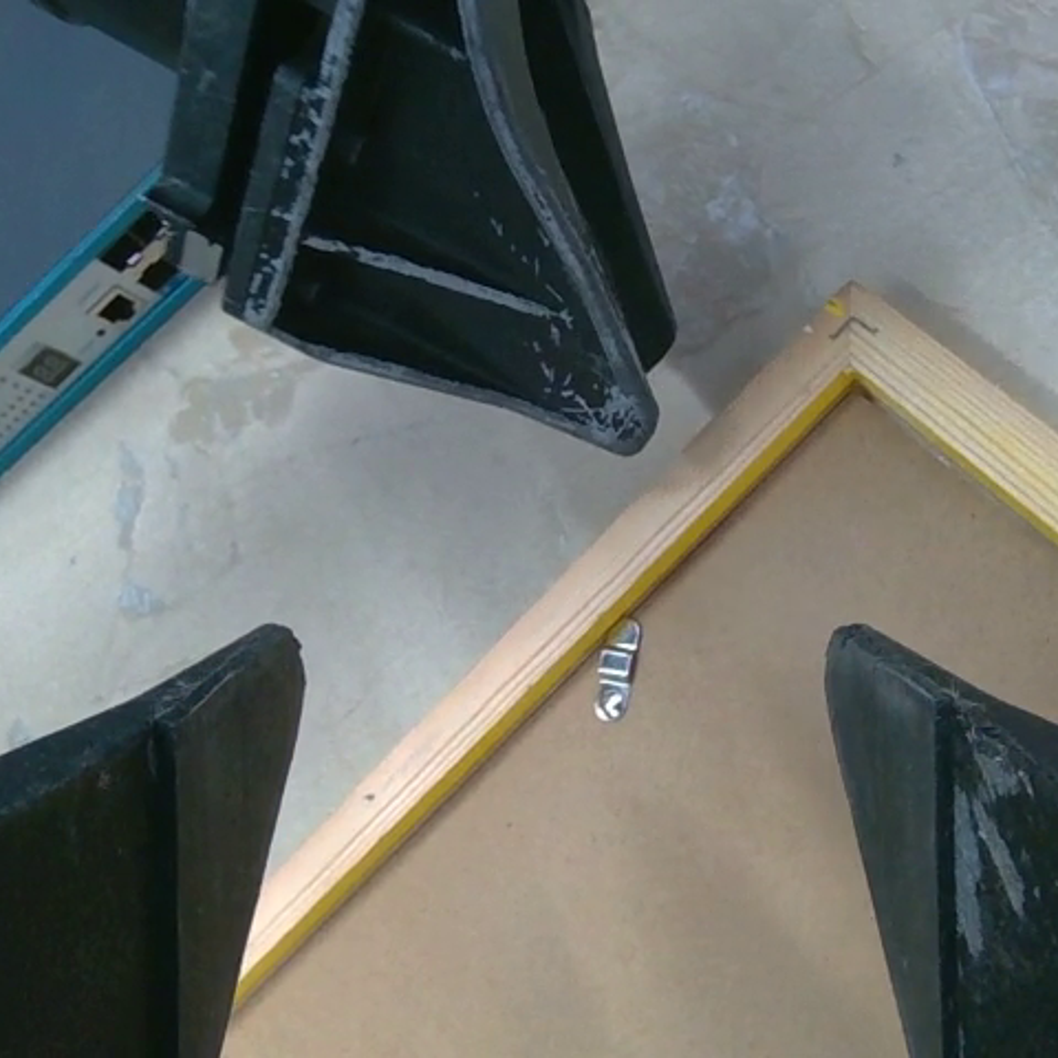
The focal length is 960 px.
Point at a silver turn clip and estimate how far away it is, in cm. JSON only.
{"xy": [618, 668], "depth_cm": 22.4}
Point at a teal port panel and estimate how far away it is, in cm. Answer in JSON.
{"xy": [45, 366], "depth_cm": 35.0}
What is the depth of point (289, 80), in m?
0.147
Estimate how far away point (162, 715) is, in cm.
10.2
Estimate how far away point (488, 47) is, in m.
0.144
